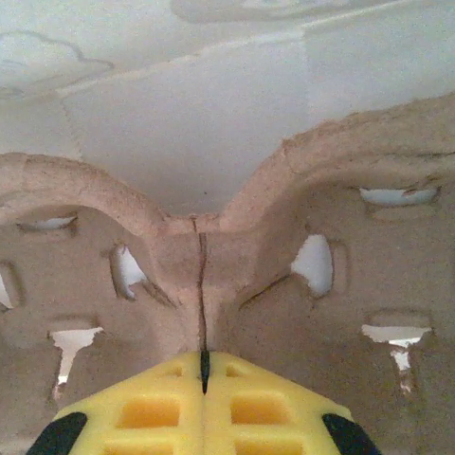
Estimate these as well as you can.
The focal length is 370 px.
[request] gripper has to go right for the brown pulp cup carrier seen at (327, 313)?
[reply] Yes.
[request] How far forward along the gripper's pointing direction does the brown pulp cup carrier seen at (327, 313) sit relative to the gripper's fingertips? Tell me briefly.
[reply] Still 2.2cm.
